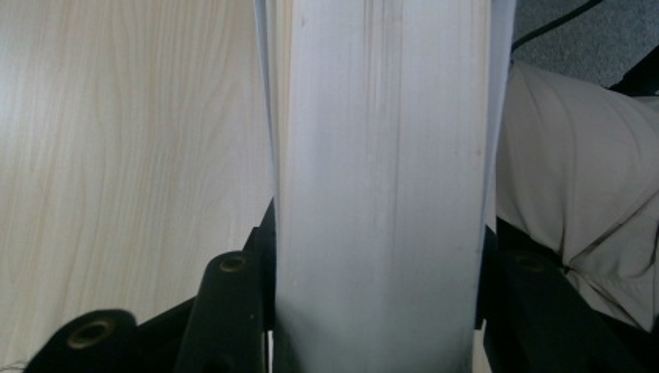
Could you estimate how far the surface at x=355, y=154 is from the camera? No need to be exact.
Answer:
7 cm.
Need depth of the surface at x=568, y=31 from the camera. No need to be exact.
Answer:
106 cm.
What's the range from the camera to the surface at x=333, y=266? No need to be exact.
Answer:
7 cm.
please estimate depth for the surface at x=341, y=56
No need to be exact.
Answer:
7 cm.
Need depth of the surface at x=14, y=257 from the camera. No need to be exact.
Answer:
30 cm.
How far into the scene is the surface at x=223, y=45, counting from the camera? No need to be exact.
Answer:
32 cm.
